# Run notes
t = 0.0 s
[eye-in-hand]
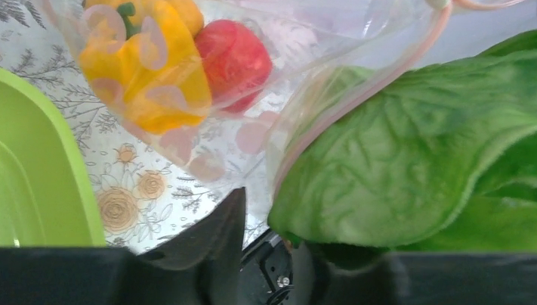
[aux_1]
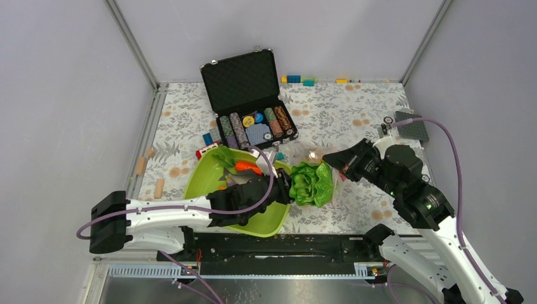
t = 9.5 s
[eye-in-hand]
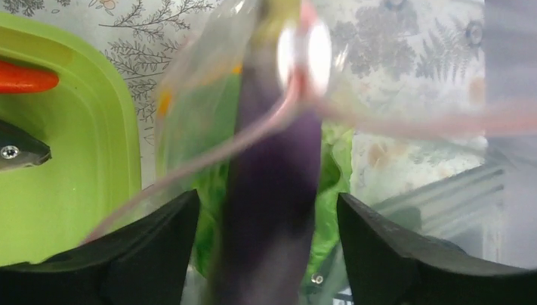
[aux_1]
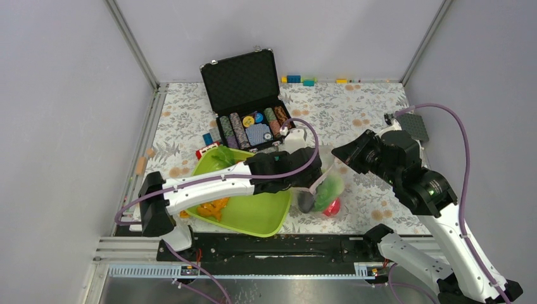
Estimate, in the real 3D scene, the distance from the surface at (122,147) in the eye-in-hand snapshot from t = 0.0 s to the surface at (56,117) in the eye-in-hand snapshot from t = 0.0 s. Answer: 10.9 cm.
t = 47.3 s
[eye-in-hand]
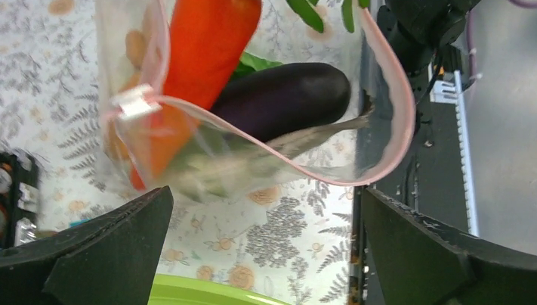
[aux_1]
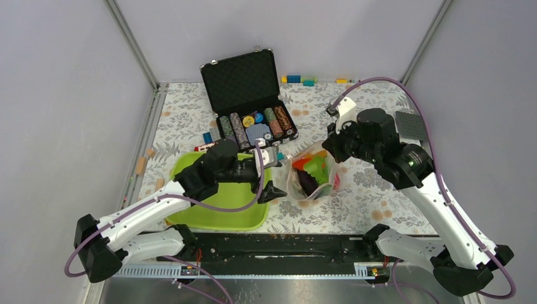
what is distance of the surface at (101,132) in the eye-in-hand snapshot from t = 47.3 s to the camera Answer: 41.9 cm.
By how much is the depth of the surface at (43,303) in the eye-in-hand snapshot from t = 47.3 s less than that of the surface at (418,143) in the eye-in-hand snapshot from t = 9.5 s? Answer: 39.5 cm.
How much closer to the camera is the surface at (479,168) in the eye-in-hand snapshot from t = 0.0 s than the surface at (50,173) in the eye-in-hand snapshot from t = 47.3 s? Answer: 32.5 cm.
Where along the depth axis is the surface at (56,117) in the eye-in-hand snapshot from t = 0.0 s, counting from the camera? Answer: 20.9 cm.
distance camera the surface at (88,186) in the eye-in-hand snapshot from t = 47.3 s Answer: 38.9 cm.
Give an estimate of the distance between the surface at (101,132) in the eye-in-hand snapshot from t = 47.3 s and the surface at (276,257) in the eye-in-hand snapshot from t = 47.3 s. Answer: 27.3 cm.
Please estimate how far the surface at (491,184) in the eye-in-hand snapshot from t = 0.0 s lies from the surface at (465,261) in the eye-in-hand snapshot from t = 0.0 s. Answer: 6.9 cm.
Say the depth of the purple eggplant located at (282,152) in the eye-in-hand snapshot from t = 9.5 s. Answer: 13.5 cm.
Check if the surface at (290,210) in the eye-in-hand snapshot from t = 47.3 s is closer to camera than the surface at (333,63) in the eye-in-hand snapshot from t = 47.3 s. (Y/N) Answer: Y.
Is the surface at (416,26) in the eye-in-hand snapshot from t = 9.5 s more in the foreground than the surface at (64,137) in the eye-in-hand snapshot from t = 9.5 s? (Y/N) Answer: N.
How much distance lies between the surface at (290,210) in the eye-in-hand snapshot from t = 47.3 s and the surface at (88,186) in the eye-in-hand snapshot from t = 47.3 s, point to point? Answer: 24.4 cm.
